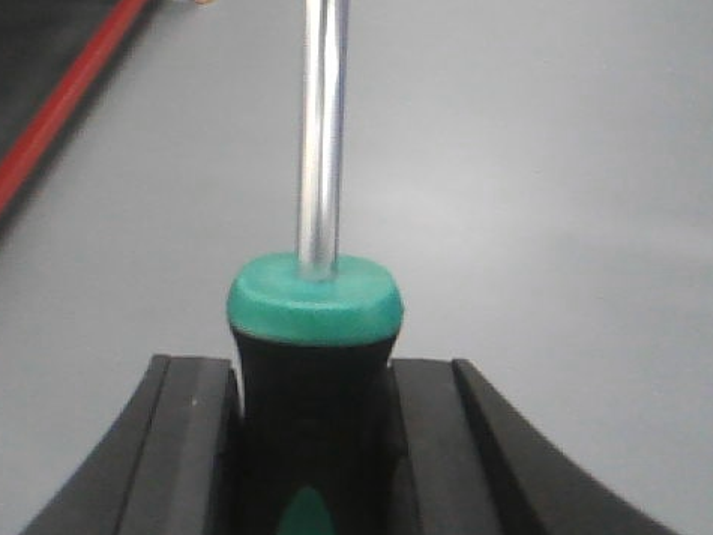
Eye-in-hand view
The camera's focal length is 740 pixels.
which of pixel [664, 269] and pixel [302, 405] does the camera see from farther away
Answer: Pixel [664, 269].
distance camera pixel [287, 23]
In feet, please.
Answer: 6.6 ft.
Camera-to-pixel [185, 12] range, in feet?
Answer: 6.7 ft.
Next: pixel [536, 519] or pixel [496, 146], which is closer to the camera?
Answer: Pixel [536, 519].
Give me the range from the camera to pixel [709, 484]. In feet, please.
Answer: 4.2 ft.
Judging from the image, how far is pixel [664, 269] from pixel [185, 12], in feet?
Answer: 4.6 ft.
